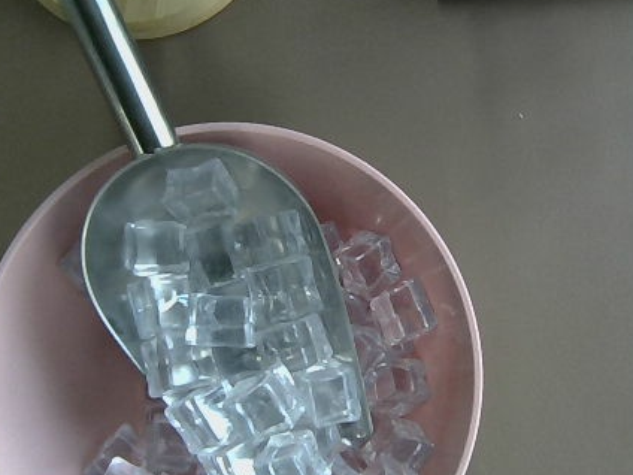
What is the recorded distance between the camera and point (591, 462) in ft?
1.122

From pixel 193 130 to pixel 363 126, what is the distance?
11.9 centimetres

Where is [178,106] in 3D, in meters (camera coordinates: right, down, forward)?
(-0.074, -0.070, 0.382)

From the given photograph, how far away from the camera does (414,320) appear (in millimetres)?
312

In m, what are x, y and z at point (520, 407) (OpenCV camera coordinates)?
(0.106, 0.088, 0.349)

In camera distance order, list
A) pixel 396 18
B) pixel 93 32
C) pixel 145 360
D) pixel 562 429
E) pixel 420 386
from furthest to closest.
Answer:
pixel 396 18
pixel 562 429
pixel 420 386
pixel 145 360
pixel 93 32

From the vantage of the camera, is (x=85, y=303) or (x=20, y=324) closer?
(x=20, y=324)

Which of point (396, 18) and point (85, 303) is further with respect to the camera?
point (396, 18)

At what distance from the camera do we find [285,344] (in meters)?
0.281

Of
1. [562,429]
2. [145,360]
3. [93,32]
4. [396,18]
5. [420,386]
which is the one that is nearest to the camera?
[93,32]

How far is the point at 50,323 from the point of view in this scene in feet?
1.020

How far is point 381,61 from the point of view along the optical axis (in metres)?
0.376

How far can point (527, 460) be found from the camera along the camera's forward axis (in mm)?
345

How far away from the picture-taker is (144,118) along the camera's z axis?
26.1 centimetres

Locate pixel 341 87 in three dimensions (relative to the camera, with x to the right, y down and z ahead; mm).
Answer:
(14, -81, 376)

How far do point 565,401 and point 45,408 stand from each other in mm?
251

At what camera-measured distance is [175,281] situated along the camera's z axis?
0.284 m

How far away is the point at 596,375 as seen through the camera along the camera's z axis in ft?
1.139

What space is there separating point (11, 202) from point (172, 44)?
0.399ft

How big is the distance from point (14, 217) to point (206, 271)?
0.503 ft

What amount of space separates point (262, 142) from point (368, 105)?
106 mm

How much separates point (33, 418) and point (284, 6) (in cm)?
24.3
